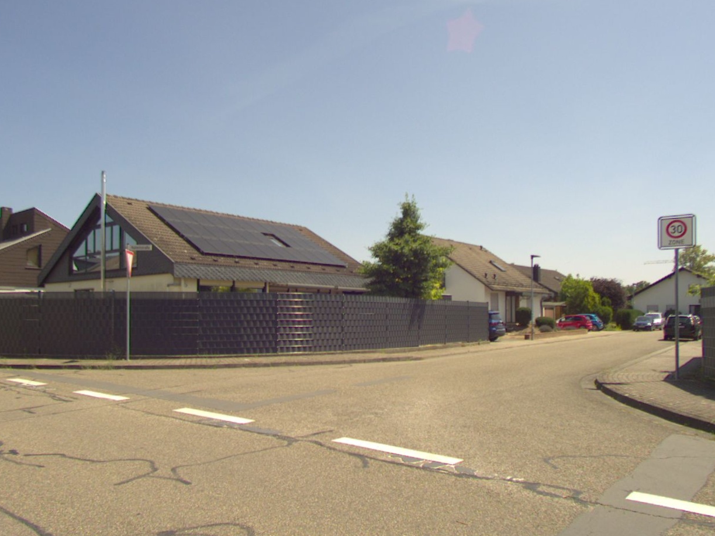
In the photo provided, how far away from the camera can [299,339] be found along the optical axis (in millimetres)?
17966

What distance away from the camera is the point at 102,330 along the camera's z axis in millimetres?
16225

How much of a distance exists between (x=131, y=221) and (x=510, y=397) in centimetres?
1988

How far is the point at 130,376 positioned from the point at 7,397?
3.52m

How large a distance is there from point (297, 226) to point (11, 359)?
22.7 m

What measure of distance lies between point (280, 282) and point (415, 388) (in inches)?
667

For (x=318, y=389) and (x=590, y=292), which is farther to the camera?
(x=590, y=292)

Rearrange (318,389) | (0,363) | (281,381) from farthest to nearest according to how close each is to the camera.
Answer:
(0,363) → (281,381) → (318,389)

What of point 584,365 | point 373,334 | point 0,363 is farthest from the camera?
point 373,334

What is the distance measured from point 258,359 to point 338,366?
2400 mm

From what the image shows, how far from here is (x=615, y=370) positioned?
51.6 ft

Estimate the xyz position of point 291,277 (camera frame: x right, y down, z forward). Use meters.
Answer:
(-3.20, 0.44, 27.82)

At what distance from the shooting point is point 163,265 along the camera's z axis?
22.9m

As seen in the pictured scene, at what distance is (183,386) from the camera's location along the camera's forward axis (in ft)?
35.5

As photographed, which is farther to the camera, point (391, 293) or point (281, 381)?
point (391, 293)

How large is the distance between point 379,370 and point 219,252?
1352cm

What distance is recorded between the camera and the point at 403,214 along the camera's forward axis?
78.2 ft

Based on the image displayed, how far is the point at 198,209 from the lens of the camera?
31.0 meters

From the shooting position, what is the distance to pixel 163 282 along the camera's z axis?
75.9 feet

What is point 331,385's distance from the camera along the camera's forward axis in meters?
10.9

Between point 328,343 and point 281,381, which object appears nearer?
point 281,381

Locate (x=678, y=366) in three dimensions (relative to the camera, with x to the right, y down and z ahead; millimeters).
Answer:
(8757, 2645, 16555)

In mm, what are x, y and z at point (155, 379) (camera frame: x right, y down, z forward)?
(-4310, 2296, 12069)
